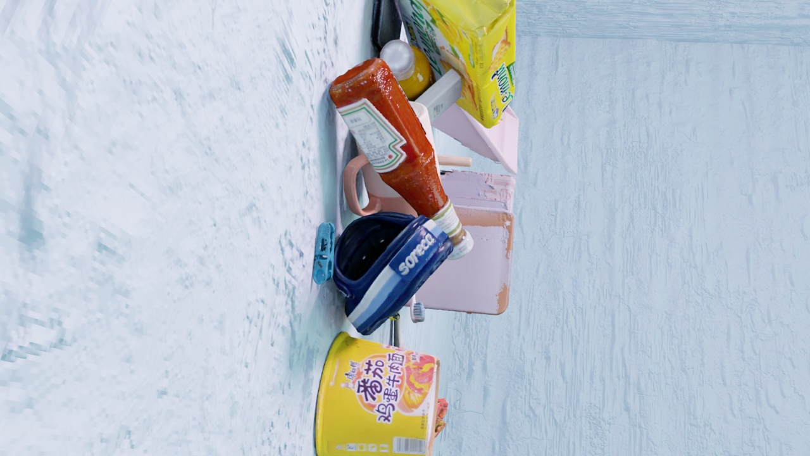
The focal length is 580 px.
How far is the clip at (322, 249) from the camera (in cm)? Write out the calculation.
Edge pixels: (326, 222), (321, 284)
Actual size ~ 5.5 cm
Size in the image = sqrt((326 - 321)**2 + (284 - 222)**2) = 62 px
Depth = focal length * actual size / size in the image = 580 * 5.5 / 62 = 51.5 cm
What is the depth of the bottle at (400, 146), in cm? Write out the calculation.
Edge pixels: (351, 69), (463, 256)
Actual size ~ 20.3 cm
Size in the image = sqrt((463 - 351)**2 + (256 - 69)**2) = 218 px
Depth = focal length * actual size / size in the image = 580 * 20.3 / 218 = 54.0 cm
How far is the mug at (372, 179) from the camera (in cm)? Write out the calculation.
Edge pixels: (415, 101), (416, 217)
Actual size ~ 12.0 cm
Size in the image = sqrt((416 - 415)**2 + (217 - 101)**2) = 116 px
Depth = focal length * actual size / size in the image = 580 * 12.0 / 116 = 60.0 cm
